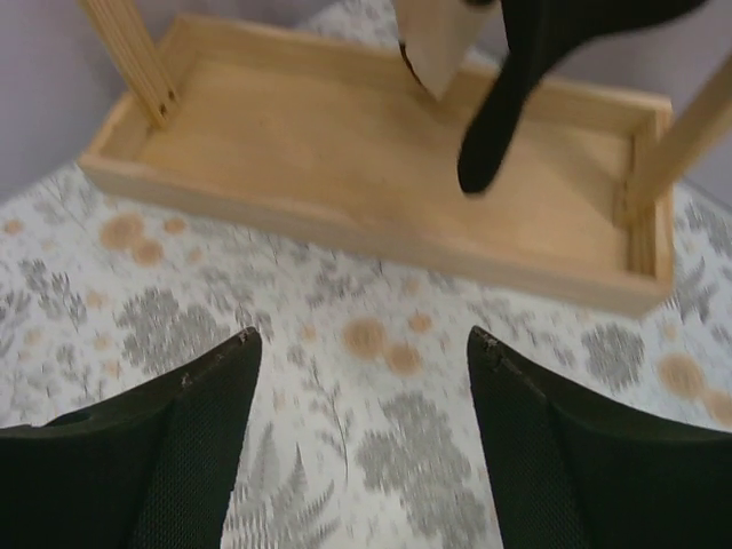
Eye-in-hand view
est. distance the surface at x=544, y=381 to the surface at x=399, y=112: 48.0 cm
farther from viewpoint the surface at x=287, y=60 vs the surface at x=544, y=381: the surface at x=287, y=60
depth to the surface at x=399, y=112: 52.6 cm
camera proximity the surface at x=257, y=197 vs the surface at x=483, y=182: the surface at x=483, y=182
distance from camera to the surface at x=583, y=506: 7.0 cm
